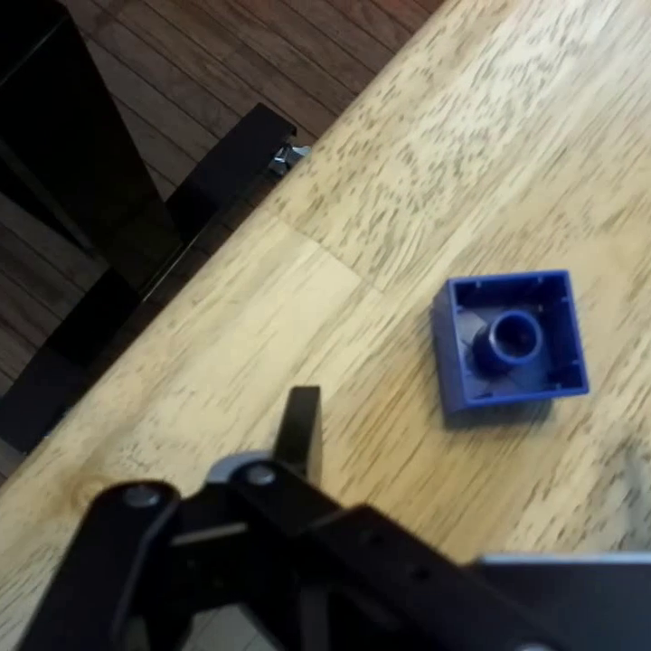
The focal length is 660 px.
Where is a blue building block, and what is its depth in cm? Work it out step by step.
Location: (508, 346)
Opposite edges: (497, 275), (516, 401)
Span in pixels = √((516 − 497)² + (401 − 275)²) = 127 px
Actual span ≈ 3.3 cm
Depth = focal length × actual span ÷ span in pixels = 660 × 3.3 ÷ 127 = 17.1 cm
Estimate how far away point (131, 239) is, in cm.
79.3
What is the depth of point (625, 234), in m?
0.191
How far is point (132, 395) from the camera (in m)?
0.171
